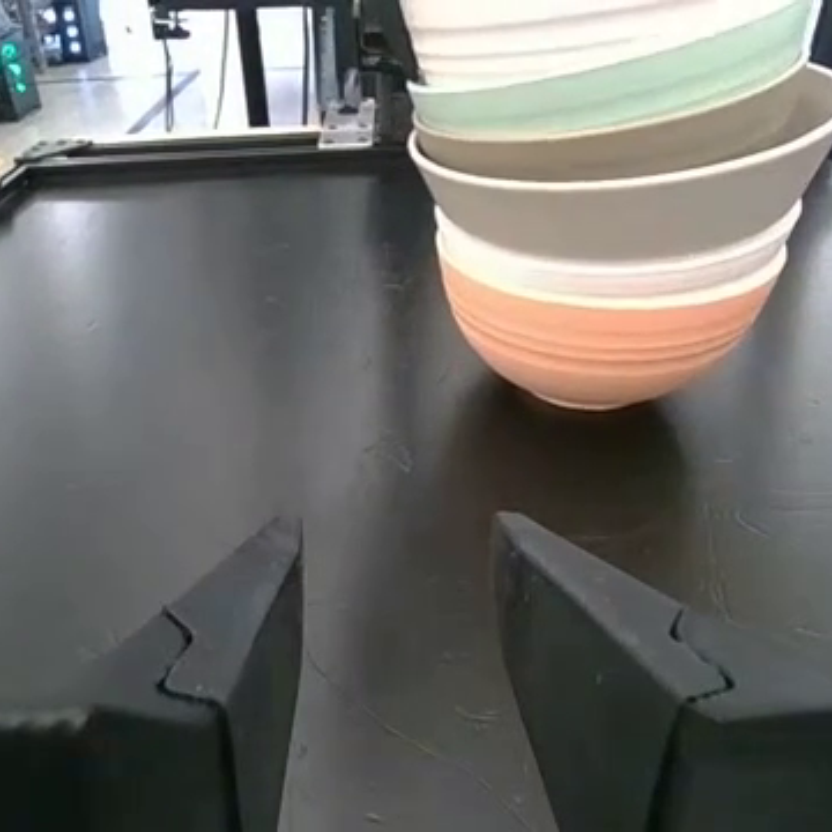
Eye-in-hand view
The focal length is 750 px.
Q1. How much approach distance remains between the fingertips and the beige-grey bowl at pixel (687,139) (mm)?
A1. 161 mm

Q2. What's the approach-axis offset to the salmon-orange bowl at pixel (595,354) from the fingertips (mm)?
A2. 183 mm

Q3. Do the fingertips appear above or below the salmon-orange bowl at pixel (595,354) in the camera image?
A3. below

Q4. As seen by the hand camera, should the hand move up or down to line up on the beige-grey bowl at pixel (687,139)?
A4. up

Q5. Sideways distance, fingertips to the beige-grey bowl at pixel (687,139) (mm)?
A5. right 104 mm

